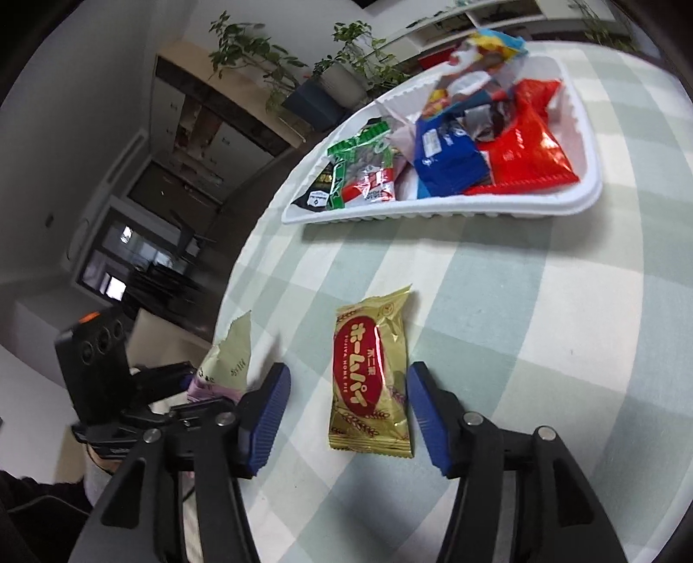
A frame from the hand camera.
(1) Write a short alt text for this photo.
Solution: A gripper reaches for a wrapped snack on a checked tablecloth, with a container of other packets behind it.
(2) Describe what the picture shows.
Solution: A wrist-camera view shows two dark gripper fingers on either side of a gold packet on a checked tablecloth, with a white tray of colourful packets beyond it and another gripper holding a packet at the left.
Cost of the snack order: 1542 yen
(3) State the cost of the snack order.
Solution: 1542 yen
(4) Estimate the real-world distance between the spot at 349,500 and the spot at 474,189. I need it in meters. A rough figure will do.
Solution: 0.18 metres
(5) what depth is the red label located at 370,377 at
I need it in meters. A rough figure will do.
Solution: 0.12 metres
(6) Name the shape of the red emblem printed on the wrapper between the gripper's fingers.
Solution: Oval
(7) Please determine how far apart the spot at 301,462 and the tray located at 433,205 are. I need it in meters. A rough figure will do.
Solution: 0.17 metres
